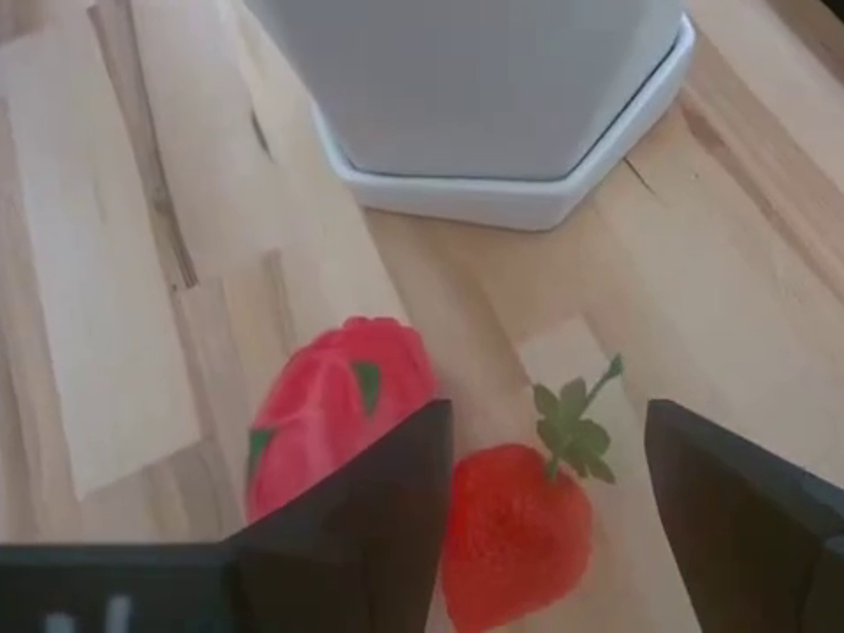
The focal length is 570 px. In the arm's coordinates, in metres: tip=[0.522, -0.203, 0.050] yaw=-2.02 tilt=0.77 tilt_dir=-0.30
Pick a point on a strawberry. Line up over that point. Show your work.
Strawberry: at (512, 530)
Where the gripper would land: (565, 439)
Error right in the picture ~ -0.012 m
Error up in the picture ~ -0.019 m
Picture right, in the arm's axes = (cos(yaw), sin(yaw)) = (cos(-2.02), sin(-2.02)) = (-0.434, -0.901)
Picture up, in the arm's axes = (-sin(yaw), cos(yaw)) = (0.901, -0.434)
Move = error right * picture right + error up * picture up = -0.012 * (-0.434, -0.901) + (-0.019) * (0.901, -0.434) = (-0.012, 0.019) m
Target = tip + move = (0.522, -0.203) + (-0.012, 0.019) = (0.510, -0.184) m
Distance to move = sqrt((-0.012)**2 + 0.019**2) = 0.022 m
Lined up before moving (within 0.02 m)? 0.022 >= 0.02, so no
